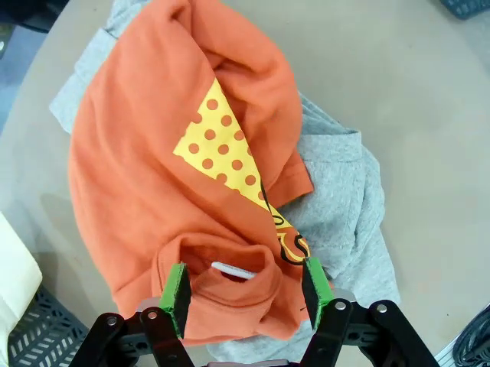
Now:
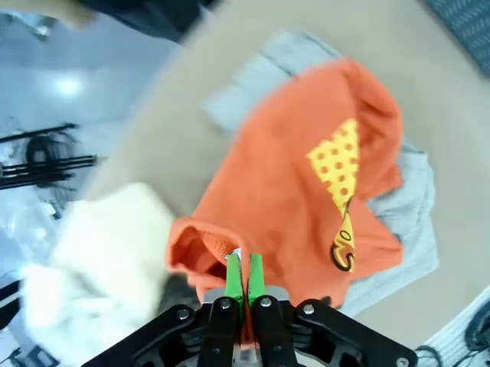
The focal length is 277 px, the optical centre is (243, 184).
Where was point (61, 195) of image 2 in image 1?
hidden
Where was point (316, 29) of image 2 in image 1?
out of view
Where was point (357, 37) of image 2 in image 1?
out of view
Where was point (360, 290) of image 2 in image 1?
[275, 344]
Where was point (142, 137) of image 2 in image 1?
[12, 151]
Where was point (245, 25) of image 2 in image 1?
out of view
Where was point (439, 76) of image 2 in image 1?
[376, 15]
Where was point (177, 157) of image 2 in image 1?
[40, 171]
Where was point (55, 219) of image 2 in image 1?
hidden
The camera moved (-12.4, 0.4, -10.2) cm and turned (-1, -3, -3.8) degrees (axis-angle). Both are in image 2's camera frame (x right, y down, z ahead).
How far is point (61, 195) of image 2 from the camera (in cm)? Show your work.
In image 1: hidden, so can't triangulate
Estimated depth ~ 149.5 cm
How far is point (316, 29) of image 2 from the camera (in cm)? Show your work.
In image 1: out of view, so can't triangulate
Estimated depth ~ 29.6 cm
